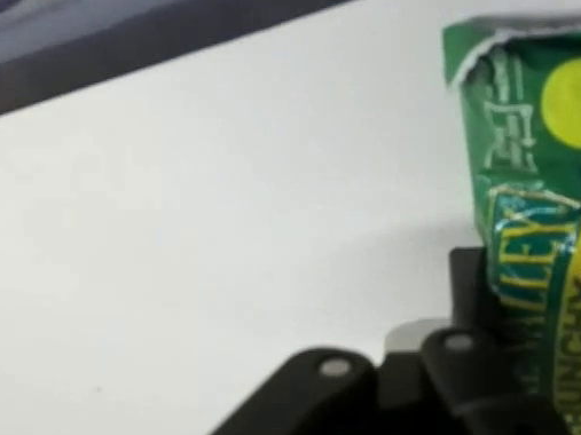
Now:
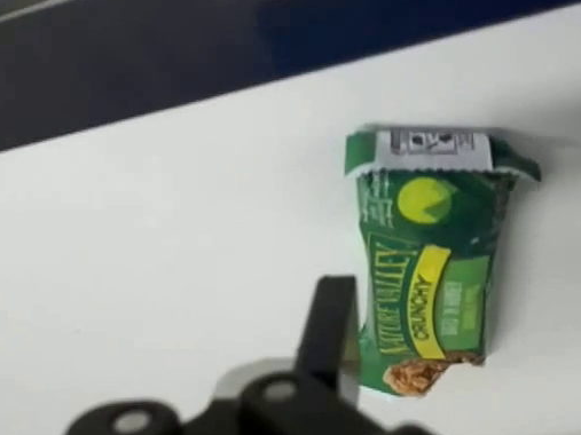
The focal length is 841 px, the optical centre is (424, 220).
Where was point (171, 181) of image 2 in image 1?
[224, 158]
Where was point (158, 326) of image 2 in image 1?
[208, 378]
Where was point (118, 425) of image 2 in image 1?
on the gripper
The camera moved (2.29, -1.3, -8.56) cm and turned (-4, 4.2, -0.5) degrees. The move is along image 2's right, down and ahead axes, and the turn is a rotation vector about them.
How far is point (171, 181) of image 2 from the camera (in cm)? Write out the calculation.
Same point in image 1: (224, 158)
Lens distortion: small
Without the rotation = (224, 158) rotated by (4, -4.2, 0.5) degrees = (157, 95)
Parallax in y = 95 - 181 = -86 px
Pixels from centre = 95 - 220 = -125 px
Depth = (focal length × move down - pixels from centre × move ahead) / parallax = (841 × (-1.3) - (-125) × (-8.56)) / (-86) = (-1093.3 - 1070) / (-86) = -2163.3 / (-86) = 25.2 cm
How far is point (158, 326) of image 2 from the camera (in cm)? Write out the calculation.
Same point in image 1: (208, 378)
Lens distortion: small
Without the rotation = (208, 378) rotated by (4, -4.2, 0.5) degrees = (142, 318)
Parallax in x = 142 - 158 = -16 px
Pixels from centre = 142 - 424 = -282 px
Depth = (focal length × move right - pixels from centre × move ahead) / parallax = (841 × 2.29 - (-282) × (-8.56)) / (-16) = (1925.89 - 2413.92) / (-16) = -488.03 / (-16) = 30.5 cm
